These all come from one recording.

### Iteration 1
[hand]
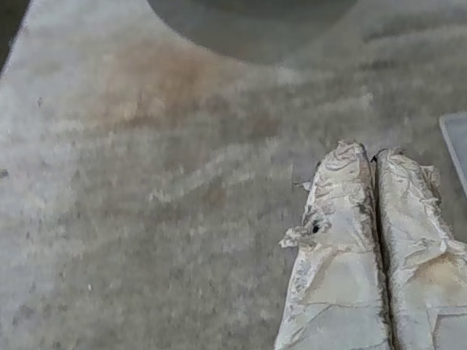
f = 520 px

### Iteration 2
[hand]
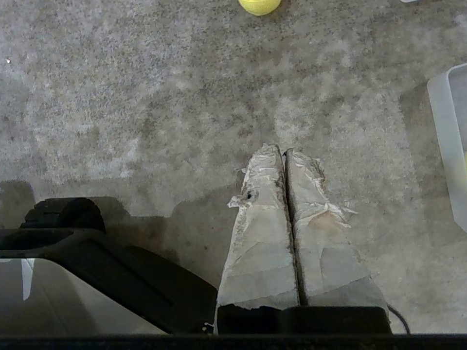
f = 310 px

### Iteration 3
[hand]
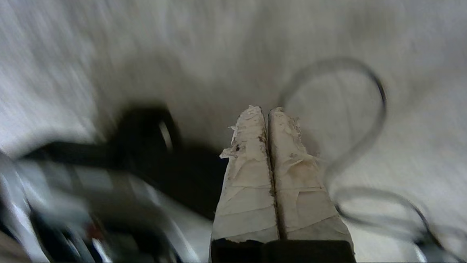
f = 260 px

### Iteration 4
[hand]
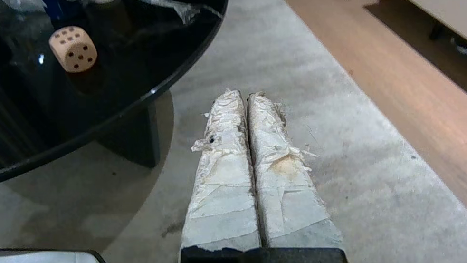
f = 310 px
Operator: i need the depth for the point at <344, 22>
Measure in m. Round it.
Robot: approximately 1.30 meters
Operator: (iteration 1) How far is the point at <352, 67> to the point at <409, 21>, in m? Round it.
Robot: approximately 0.19 meters
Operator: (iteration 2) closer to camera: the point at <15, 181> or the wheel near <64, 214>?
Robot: the wheel near <64, 214>
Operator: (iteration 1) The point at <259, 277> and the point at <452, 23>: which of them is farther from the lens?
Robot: the point at <452, 23>
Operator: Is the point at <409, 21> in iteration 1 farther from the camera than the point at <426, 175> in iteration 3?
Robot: yes
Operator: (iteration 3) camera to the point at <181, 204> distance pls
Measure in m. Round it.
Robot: approximately 0.35 meters
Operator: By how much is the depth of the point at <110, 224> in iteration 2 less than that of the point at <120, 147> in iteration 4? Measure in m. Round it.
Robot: 0.23 meters
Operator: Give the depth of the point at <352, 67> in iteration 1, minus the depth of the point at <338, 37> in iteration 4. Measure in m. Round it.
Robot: -0.18 meters
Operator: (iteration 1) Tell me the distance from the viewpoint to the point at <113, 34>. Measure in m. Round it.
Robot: approximately 1.29 meters
